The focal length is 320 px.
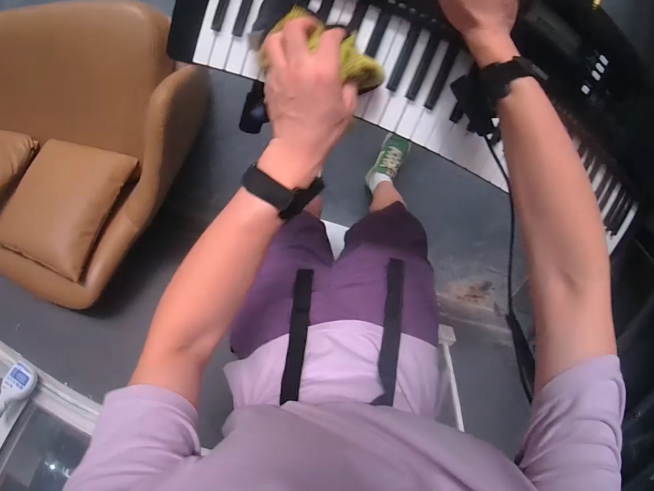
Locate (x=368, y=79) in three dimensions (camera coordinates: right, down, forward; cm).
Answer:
(5.1, -18.0, 32.0)

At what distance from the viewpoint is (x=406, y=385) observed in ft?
1.50

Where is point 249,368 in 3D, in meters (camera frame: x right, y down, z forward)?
(-0.126, 0.211, 0.509)

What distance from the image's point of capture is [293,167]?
12.03 inches

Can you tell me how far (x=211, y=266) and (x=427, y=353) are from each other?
38.8cm

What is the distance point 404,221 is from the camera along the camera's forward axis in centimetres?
78.1

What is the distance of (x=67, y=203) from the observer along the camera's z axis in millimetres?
737

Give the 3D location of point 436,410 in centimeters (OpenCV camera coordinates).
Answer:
(19.1, 27.5, 46.8)

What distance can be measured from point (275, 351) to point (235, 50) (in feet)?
1.51

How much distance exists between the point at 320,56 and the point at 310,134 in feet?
0.26

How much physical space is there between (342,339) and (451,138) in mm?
338

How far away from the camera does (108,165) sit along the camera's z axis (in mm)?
841

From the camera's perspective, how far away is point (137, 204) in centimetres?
82.2

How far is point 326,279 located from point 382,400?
0.27m

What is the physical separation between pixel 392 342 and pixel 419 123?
33.1 centimetres

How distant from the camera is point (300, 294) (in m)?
0.58

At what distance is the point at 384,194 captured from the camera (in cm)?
111.9

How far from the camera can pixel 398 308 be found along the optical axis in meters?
0.56
